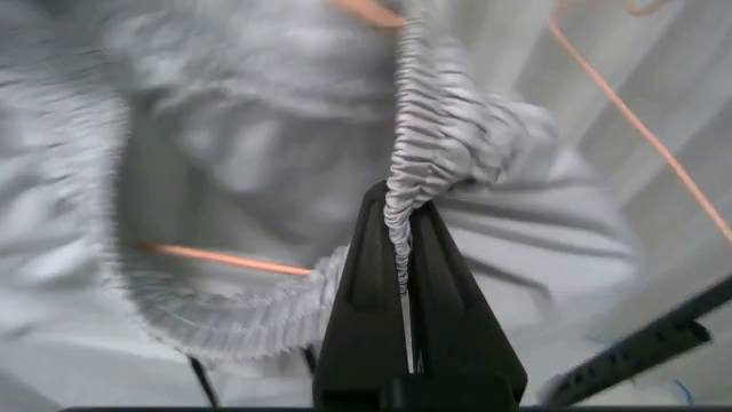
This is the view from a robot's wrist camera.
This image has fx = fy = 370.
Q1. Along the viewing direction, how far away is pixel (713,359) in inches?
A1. approx. 41 in

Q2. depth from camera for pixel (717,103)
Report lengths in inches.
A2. approx. 30 in

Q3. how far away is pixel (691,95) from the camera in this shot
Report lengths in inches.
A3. approx. 30 in

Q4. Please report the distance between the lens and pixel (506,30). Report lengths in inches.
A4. approx. 35 in

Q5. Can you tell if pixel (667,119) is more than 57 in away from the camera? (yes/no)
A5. no

